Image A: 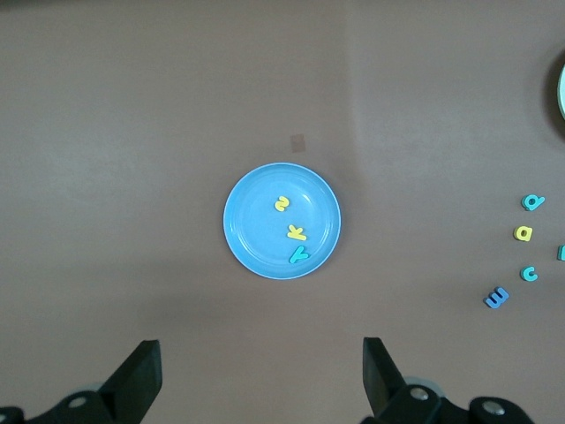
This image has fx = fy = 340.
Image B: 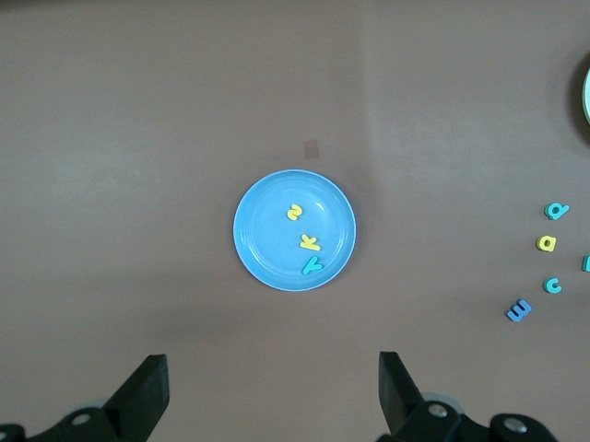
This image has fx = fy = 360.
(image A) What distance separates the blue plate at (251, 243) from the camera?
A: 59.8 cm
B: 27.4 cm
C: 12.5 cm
A
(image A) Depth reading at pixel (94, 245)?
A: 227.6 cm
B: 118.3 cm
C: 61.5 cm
C
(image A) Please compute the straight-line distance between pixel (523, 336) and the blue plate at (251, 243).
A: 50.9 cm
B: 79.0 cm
A
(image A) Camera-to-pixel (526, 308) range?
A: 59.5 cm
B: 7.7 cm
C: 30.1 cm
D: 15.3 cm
A
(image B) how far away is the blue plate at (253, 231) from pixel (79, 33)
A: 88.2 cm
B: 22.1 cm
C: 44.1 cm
C
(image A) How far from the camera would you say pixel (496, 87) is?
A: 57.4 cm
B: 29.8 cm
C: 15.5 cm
A
